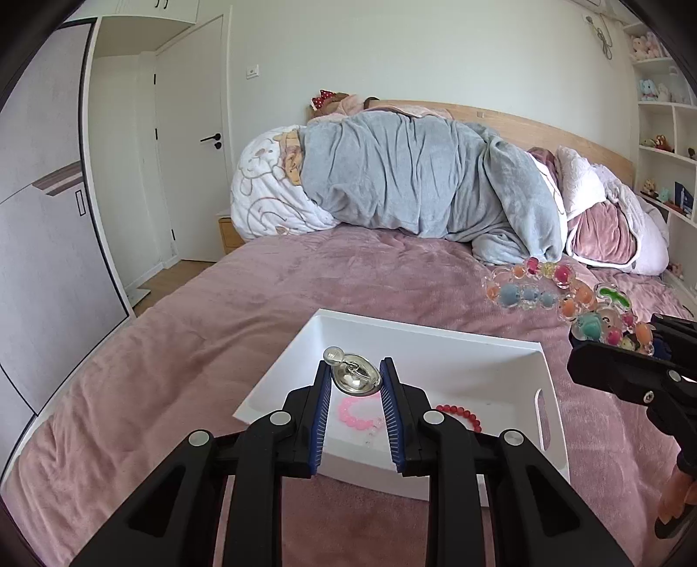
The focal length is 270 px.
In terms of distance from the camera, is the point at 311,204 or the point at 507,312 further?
the point at 311,204

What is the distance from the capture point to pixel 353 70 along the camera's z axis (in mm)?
1009

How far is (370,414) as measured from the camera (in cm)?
31.3

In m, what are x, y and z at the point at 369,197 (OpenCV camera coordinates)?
(0.053, -0.305, 0.750)

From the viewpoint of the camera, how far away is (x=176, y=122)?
1373 millimetres

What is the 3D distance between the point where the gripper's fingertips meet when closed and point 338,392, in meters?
0.23

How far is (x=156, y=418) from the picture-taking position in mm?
260

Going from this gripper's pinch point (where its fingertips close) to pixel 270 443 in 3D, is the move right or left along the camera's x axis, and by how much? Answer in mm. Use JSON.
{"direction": "left", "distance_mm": 23}

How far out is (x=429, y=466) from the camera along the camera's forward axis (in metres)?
0.07

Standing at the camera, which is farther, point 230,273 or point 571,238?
point 571,238

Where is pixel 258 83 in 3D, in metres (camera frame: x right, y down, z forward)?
(-0.556, -1.314, 1.141)

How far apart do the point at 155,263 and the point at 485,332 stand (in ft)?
8.24

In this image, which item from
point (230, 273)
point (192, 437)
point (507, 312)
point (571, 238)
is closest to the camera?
point (192, 437)

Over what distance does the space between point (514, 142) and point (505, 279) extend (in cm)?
135.7

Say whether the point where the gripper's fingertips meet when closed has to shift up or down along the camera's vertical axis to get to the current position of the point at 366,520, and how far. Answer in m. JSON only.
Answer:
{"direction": "down", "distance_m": 0.175}

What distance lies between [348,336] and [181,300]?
14.26 inches

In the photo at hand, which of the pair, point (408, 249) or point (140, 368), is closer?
point (140, 368)

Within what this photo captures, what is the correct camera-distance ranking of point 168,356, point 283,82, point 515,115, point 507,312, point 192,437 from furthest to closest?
1. point 283,82
2. point 515,115
3. point 507,312
4. point 168,356
5. point 192,437

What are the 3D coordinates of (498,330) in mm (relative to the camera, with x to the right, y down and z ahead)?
(258, 52, 417)

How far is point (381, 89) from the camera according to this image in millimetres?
1037

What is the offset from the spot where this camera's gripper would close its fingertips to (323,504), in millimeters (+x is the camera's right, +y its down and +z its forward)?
(-27, 165, 76)

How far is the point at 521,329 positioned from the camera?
41.0 centimetres

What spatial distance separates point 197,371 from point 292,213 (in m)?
0.57

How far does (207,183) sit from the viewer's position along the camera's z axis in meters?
1.61

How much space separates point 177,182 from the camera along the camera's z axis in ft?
5.46

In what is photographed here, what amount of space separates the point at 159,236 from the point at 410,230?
2201mm
